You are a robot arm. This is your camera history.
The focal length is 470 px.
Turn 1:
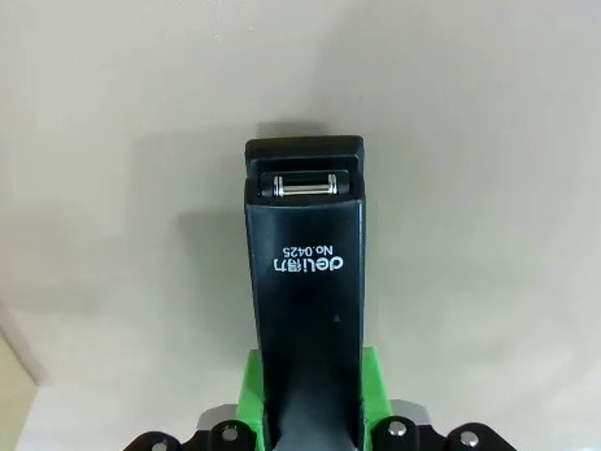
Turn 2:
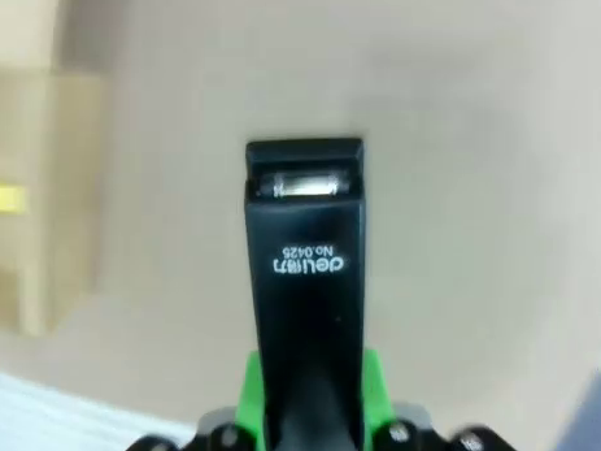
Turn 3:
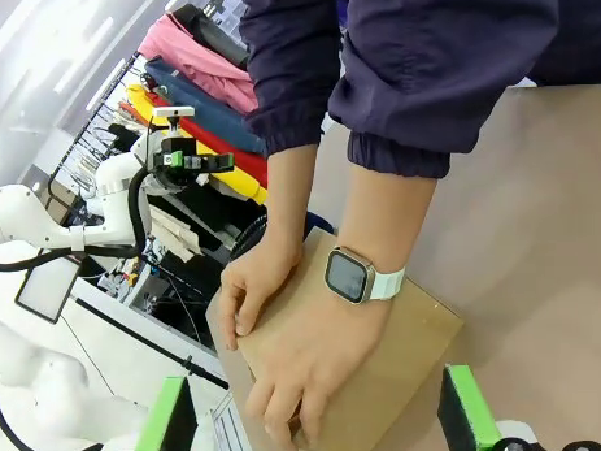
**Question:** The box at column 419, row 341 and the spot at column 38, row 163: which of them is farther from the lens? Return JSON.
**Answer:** {"estimate": "spot at column 38, row 163"}

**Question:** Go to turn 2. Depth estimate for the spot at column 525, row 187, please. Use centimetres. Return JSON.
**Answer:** {"estimate_cm": 34.5}

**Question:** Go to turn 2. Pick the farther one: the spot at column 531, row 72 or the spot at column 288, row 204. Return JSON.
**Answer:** {"estimate": "spot at column 531, row 72"}

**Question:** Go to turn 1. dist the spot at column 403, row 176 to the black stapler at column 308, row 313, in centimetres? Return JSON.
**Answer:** {"estimate_cm": 5.7}

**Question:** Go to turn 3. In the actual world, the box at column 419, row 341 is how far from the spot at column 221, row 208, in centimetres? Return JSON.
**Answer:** {"estimate_cm": 170.3}

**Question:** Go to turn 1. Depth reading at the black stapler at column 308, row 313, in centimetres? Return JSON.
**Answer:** {"estimate_cm": 11.5}

